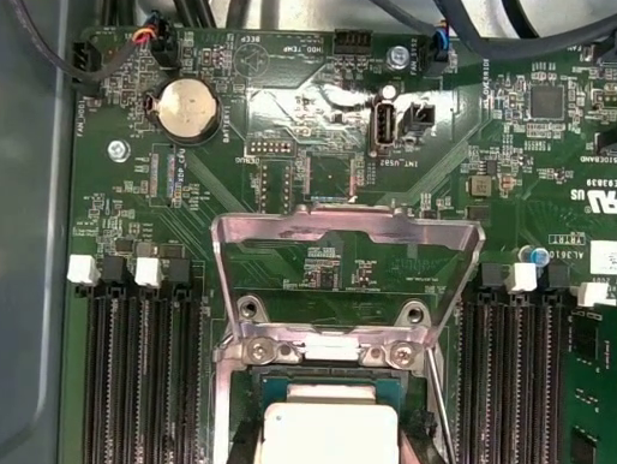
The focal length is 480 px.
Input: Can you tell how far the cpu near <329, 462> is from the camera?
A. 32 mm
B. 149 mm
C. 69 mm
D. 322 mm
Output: B
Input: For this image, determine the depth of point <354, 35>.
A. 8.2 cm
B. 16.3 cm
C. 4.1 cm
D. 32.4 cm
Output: B
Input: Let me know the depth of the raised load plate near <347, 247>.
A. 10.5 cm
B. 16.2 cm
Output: B
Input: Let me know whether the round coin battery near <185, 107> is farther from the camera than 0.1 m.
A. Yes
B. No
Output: A
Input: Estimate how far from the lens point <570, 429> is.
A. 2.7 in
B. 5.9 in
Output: B
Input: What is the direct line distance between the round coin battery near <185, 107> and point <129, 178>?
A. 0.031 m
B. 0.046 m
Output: A
